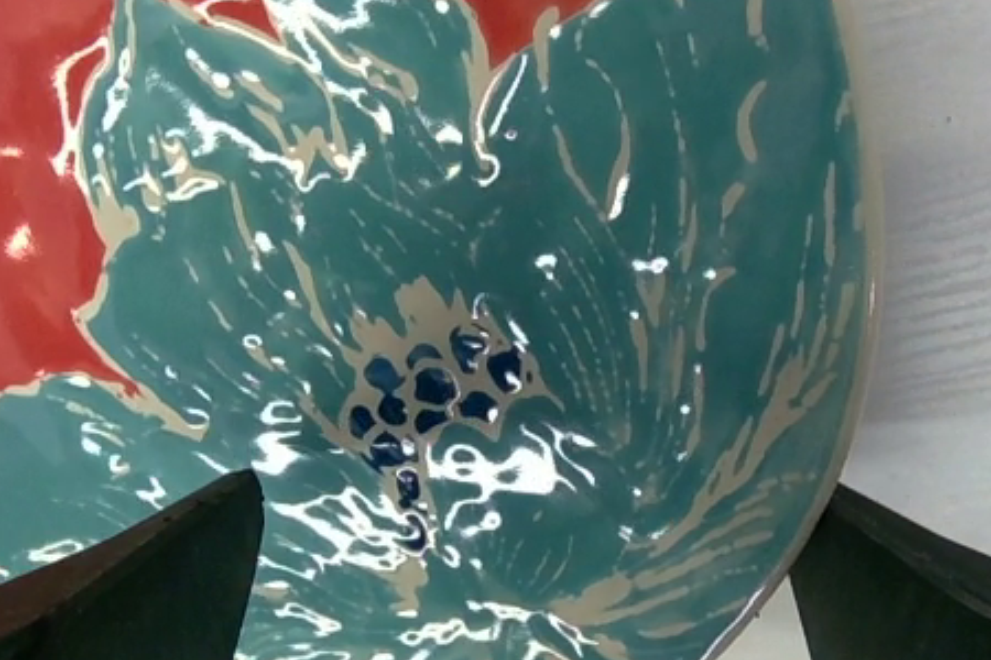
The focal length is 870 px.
Operator: Is the gap between the fingertips and the teal plate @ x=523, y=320 smaller than 6cm? True or false?
Robot: True.
